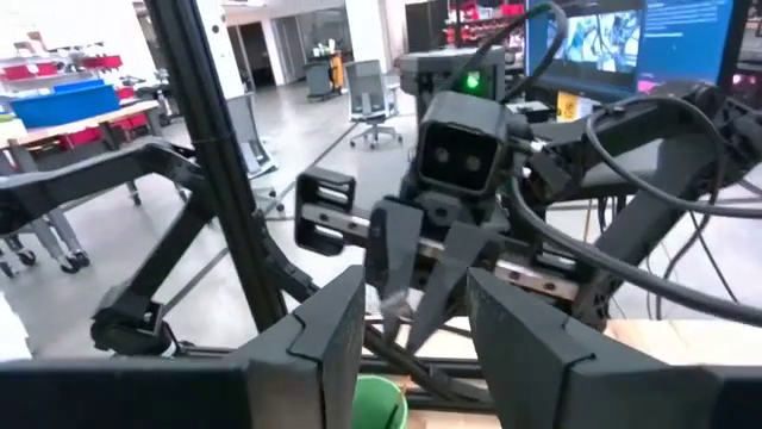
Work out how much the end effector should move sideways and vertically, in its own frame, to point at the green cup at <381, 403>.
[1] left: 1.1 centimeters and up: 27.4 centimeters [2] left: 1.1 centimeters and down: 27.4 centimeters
[2] left: 1.1 centimeters and down: 27.4 centimeters
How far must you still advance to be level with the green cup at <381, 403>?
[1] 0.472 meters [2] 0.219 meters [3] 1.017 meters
[2] 0.219 meters
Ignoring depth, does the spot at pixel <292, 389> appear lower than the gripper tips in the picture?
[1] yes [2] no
[1] yes
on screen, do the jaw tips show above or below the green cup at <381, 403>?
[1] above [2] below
[1] above
